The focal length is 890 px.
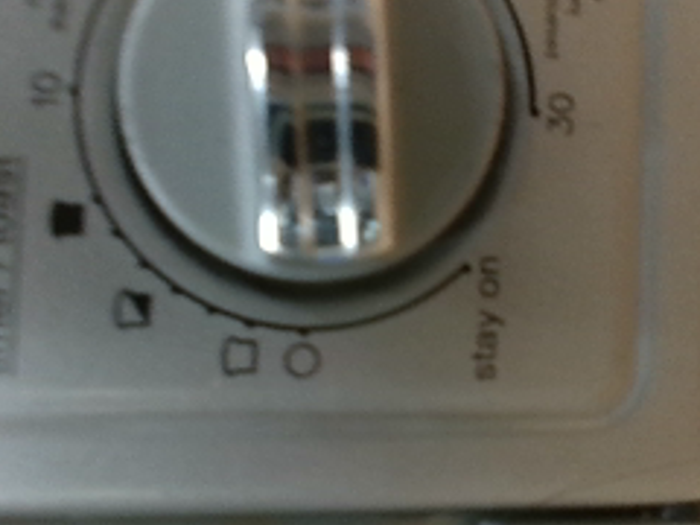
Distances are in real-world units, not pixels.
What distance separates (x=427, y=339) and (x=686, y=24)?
0.04m

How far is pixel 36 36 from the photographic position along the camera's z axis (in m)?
0.08

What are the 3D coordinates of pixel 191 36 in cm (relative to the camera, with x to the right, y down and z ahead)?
(-1.4, -2.0, 8.0)

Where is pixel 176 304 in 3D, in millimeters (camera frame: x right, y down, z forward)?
(-16, 4, 84)

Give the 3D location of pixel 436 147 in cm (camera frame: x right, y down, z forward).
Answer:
(0.8, -1.1, 8.2)

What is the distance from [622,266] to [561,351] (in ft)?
0.04

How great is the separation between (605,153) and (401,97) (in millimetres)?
22

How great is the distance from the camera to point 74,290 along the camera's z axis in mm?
83

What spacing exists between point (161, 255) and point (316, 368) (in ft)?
0.06

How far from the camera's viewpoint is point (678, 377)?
0.292 feet

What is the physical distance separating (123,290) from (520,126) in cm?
4.1

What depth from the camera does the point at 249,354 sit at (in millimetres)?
84

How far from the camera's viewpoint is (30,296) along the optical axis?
0.272 feet

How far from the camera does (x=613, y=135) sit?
89 millimetres

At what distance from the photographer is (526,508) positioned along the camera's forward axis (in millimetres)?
89

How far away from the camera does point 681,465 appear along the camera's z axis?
0.09 meters

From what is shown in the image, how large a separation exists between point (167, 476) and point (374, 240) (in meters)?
0.03

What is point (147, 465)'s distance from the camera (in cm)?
8.3
